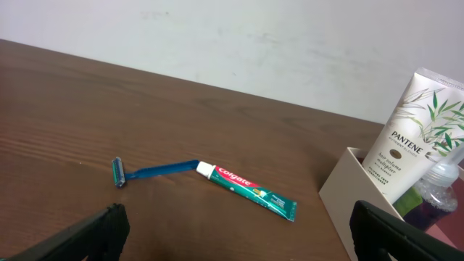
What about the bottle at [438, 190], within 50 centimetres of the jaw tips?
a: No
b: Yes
b
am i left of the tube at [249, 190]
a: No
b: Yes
b
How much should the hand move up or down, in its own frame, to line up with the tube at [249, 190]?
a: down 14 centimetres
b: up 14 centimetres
a
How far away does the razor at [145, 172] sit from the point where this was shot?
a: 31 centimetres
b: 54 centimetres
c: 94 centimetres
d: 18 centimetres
a
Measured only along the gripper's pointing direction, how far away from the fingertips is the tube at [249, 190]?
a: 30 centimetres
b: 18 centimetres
b
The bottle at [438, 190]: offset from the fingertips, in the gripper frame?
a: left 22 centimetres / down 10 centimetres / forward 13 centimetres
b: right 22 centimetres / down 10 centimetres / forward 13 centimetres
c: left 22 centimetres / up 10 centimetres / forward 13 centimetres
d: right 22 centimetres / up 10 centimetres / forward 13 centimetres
b
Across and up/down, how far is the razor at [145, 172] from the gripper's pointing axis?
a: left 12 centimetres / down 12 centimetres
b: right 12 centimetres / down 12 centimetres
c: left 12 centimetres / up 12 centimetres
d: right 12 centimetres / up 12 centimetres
a
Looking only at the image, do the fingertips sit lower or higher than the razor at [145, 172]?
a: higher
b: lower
b
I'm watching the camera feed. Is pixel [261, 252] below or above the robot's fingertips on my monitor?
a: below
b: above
a
